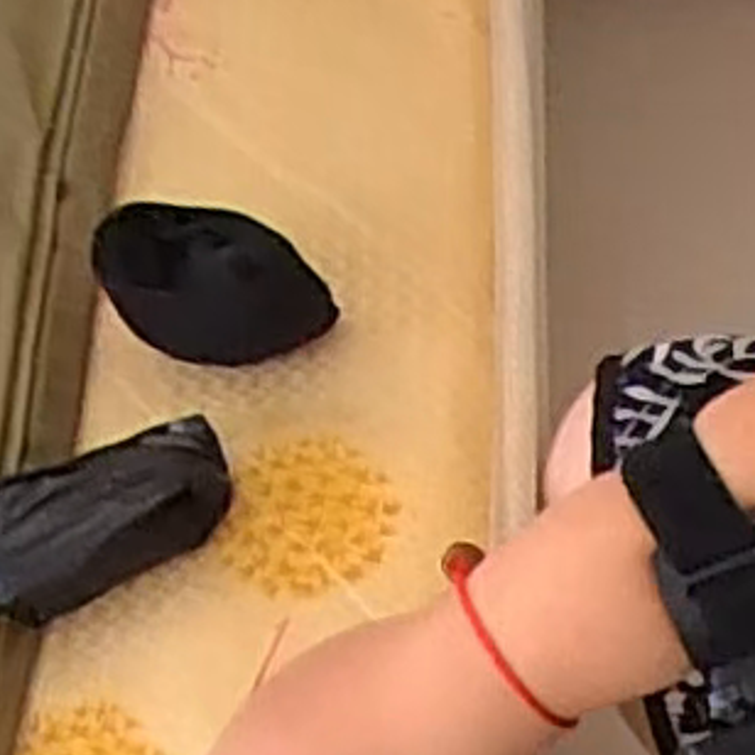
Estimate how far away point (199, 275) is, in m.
0.512
